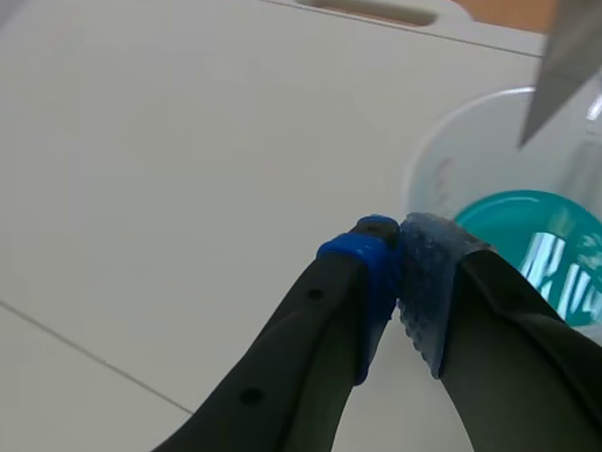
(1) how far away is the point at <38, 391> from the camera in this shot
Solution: 28.5 cm
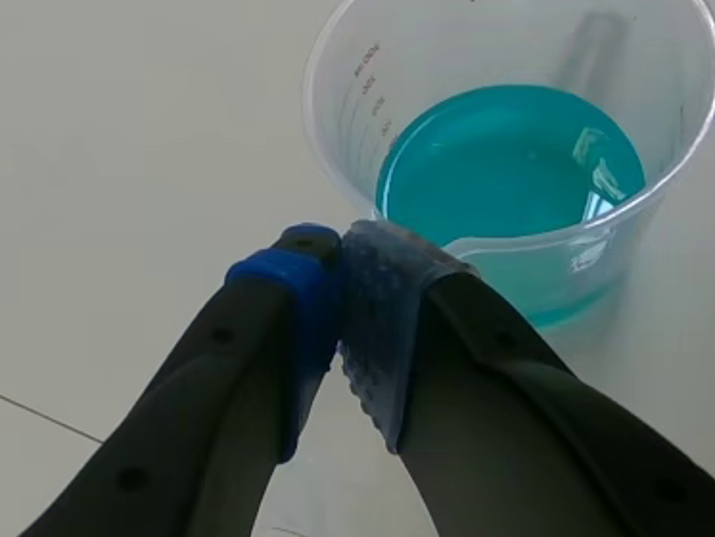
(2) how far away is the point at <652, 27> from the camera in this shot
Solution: 20.2 cm
